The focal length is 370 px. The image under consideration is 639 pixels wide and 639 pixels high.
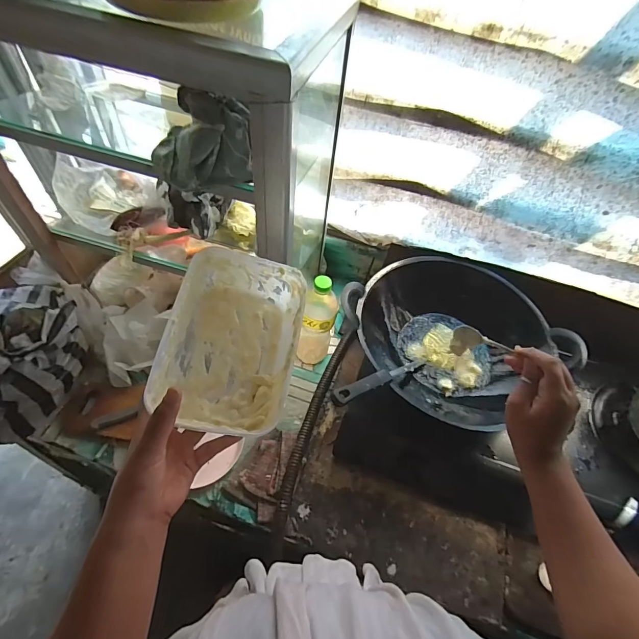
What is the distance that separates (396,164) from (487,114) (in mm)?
168

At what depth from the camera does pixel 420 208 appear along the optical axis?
759 mm

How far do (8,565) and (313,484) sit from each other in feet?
3.895

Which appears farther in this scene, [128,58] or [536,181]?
[536,181]

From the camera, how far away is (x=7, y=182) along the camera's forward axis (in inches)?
23.06

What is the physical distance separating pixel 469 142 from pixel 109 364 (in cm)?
78.6

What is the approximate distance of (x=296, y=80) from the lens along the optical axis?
359mm

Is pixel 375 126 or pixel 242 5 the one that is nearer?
pixel 242 5

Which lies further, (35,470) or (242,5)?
(35,470)

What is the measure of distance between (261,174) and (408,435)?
0.522 m

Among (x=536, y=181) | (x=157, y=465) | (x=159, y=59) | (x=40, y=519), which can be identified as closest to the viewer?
(x=157, y=465)

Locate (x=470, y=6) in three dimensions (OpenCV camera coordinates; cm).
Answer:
(19.9, -41.2, 48.7)

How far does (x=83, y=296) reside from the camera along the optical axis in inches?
29.74

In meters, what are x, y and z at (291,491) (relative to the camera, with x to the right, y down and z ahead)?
(-0.049, 0.301, 0.646)

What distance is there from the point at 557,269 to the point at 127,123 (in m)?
0.945

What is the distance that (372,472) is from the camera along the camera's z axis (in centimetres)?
69.3

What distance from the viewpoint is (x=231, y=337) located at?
1.550 ft

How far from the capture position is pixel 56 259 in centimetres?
71.3

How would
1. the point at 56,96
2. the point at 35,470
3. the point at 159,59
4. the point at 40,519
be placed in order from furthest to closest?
the point at 35,470, the point at 40,519, the point at 56,96, the point at 159,59

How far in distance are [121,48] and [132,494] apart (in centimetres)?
44.4

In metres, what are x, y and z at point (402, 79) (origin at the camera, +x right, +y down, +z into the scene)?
(0.132, -0.379, 0.585)

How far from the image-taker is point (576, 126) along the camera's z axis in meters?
0.552

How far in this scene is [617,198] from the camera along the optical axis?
23.79 inches
